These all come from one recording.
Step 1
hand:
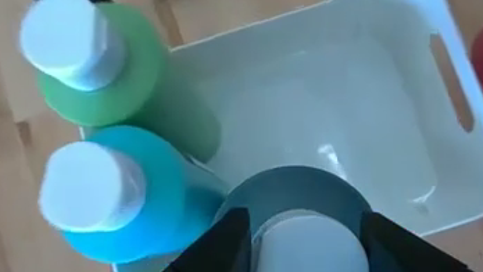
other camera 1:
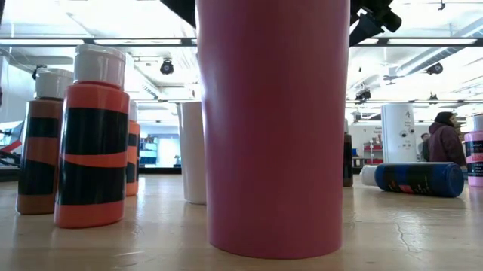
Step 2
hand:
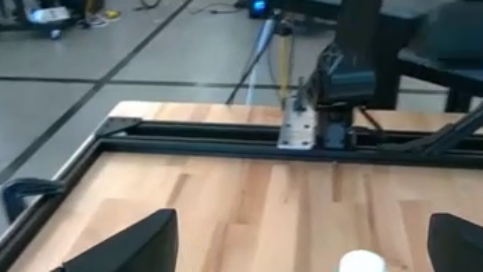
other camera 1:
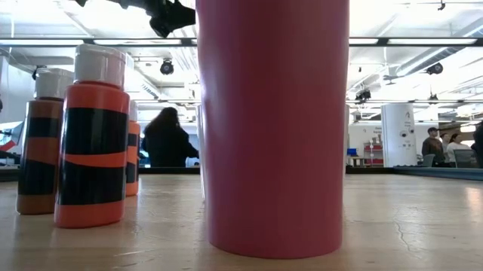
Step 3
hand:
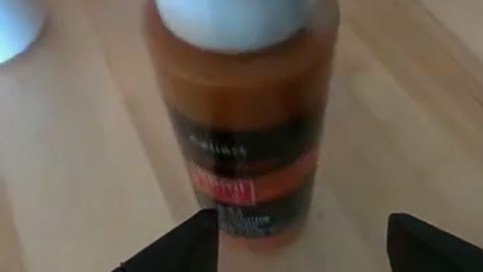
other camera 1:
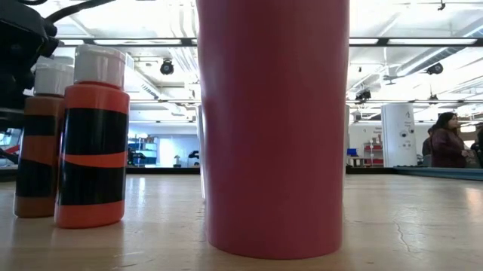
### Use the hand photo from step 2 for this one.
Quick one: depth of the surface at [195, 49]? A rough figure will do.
~370 cm

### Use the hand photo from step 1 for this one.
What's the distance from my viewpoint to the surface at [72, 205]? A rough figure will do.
~13 cm

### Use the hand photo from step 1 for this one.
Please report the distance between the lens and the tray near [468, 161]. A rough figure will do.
~24 cm

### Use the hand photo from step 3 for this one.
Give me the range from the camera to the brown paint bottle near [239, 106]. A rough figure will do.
~7 cm

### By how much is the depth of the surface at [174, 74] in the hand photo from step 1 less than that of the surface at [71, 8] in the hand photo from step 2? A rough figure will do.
411 cm

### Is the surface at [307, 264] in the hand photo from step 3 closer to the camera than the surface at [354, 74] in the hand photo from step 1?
yep

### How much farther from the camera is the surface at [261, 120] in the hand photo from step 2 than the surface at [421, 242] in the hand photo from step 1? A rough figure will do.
71 cm

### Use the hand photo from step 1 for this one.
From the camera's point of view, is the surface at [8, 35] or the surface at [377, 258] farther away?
the surface at [8, 35]

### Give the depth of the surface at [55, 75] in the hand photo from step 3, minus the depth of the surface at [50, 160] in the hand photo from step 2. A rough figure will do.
-216 cm

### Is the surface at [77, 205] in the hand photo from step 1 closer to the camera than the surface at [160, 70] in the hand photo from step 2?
yep

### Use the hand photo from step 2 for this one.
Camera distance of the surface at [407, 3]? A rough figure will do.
~92 cm

